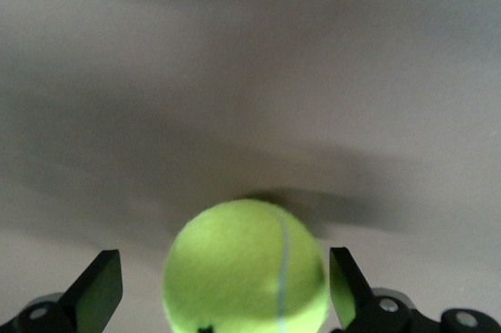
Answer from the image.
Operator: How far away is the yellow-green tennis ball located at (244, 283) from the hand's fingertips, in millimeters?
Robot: Looks like 44 mm.
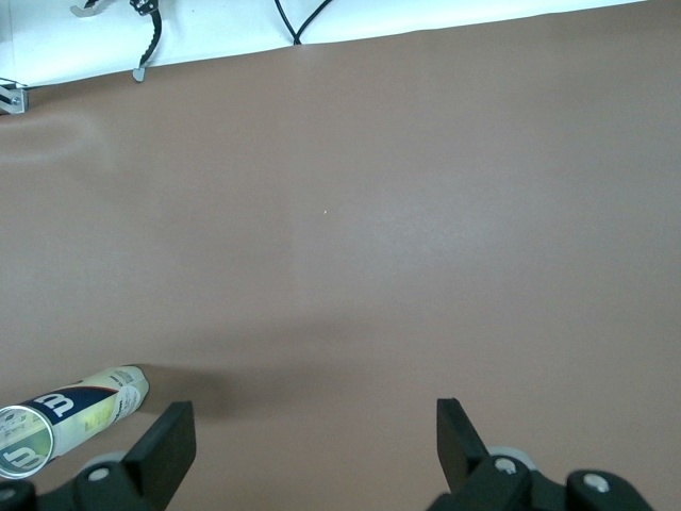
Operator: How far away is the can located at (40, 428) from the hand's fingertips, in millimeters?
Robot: Looks like 423 mm.
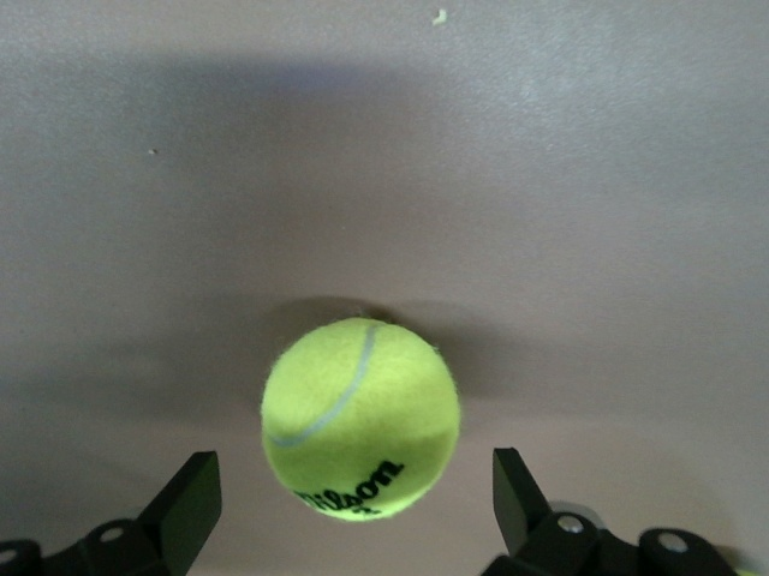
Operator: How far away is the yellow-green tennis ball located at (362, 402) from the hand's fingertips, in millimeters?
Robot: Looks like 34 mm.
